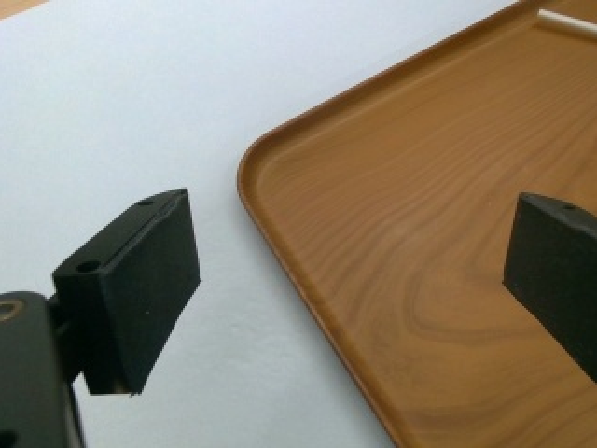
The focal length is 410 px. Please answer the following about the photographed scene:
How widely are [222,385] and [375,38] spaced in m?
0.236

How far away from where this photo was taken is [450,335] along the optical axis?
17.9cm

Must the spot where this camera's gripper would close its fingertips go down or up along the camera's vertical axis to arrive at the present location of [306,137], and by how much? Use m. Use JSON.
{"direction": "up", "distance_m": 0.046}

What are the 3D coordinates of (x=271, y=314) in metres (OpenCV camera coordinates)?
(-0.013, 0.043, 0.195)

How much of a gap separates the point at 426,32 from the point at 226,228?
0.191m

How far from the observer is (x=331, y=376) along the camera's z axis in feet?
0.587

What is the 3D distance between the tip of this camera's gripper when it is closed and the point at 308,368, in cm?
10.2

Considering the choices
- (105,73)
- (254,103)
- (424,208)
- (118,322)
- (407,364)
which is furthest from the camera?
(105,73)

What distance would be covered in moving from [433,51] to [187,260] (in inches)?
8.62

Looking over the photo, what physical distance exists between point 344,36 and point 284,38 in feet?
0.136

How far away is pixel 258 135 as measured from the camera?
0.246 metres

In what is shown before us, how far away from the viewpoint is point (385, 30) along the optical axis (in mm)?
276

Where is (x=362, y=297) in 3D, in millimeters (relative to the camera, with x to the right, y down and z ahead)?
(31, 35, 191)

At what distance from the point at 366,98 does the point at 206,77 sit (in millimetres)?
108

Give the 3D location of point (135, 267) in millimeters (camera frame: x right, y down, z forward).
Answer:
(-31, 8, 79)

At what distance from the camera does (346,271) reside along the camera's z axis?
0.198m

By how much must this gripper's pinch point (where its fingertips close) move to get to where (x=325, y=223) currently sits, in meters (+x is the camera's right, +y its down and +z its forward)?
(0.003, 0.004, 0.104)

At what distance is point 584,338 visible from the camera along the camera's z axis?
79 mm

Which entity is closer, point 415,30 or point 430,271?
point 430,271

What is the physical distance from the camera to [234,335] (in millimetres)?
193

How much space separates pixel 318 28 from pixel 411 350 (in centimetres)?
22.4

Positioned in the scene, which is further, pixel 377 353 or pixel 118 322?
pixel 377 353

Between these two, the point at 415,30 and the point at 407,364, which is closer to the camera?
the point at 407,364

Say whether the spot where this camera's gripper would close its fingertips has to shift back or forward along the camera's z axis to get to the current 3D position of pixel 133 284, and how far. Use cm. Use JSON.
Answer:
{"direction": "back", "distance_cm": 2.9}

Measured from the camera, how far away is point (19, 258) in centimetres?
22.5

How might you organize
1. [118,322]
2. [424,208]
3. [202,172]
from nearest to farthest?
[118,322] → [424,208] → [202,172]

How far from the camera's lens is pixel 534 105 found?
0.757ft
